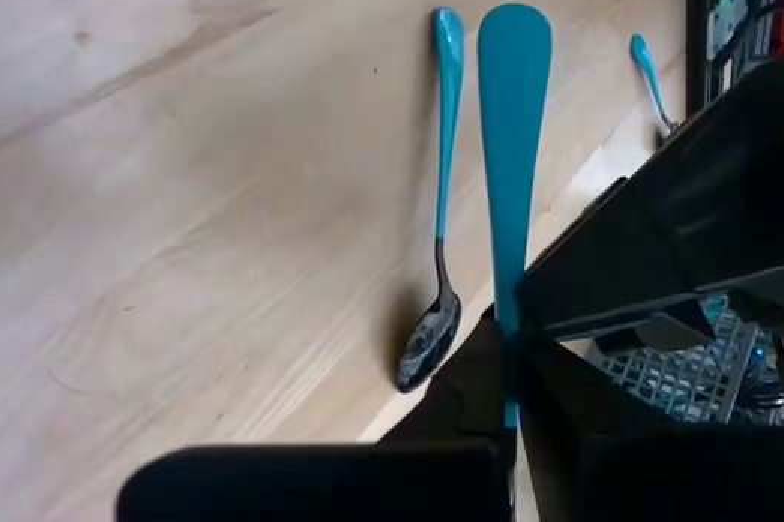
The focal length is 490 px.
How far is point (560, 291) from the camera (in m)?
0.106
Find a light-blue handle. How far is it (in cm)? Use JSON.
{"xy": [514, 117], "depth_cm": 9.4}
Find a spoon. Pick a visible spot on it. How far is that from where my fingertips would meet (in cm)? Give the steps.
Where the fingertips would meet: pixel (502, 336), depth ≈ 10.9 cm
Spoon: pixel (439, 207), depth ≈ 24.6 cm
Forward = object depth - fingertip depth = 24.6 - 10.9 = 13.7 cm
Right of the fingertips ≈ -1.8 cm
Down from the fingertips ≈ -4.1 cm
Total distance = sqrt(forward^2 + right^2 + down^2) = sqrt(13.7^2 + (-1.8)^2 + (-4.1)^2) = 14.4 cm
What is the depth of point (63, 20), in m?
0.127
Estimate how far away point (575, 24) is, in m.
0.327
